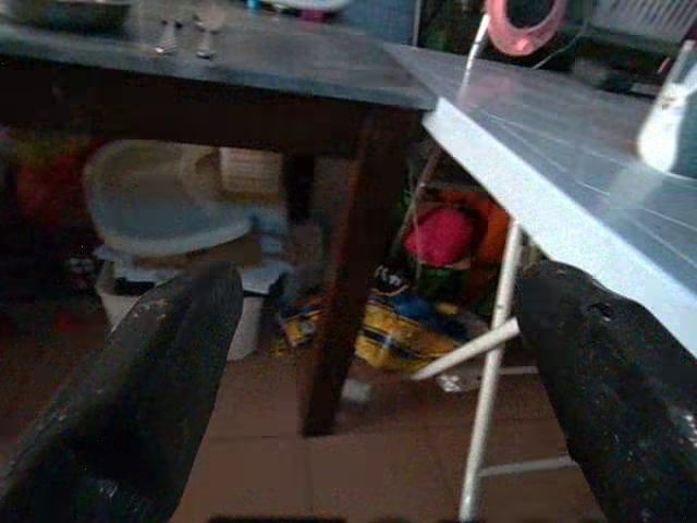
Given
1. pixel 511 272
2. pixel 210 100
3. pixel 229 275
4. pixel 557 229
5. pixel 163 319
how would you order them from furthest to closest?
pixel 511 272 → pixel 210 100 → pixel 557 229 → pixel 229 275 → pixel 163 319

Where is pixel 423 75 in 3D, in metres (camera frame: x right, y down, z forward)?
(0.087, -0.229, 0.547)

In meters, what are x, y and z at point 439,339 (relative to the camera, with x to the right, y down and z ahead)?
(0.171, 0.154, 0.876)

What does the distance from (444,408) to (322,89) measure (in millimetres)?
789

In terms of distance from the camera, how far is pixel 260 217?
0.950 metres

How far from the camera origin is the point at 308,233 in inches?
39.45

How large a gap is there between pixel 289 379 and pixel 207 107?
26.19 inches

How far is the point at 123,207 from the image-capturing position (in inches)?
33.72

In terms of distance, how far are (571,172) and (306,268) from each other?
65.7 cm

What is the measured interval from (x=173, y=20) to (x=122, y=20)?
67 millimetres

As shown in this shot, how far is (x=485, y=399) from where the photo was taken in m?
0.733

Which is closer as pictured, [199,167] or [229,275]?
[229,275]

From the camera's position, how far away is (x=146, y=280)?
2.613 feet

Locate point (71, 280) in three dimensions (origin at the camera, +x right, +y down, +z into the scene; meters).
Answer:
(-0.625, 0.043, 0.981)

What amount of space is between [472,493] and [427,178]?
1.916ft

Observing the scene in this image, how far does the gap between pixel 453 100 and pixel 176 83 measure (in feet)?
0.919

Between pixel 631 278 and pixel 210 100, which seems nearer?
pixel 631 278

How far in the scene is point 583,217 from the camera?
0.288 m

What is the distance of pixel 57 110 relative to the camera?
0.418 metres

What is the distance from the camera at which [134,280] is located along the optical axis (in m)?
0.797

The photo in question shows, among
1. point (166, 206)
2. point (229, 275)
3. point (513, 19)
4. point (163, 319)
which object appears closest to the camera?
point (163, 319)

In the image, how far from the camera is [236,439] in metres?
0.839

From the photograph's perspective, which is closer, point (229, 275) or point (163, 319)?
point (163, 319)
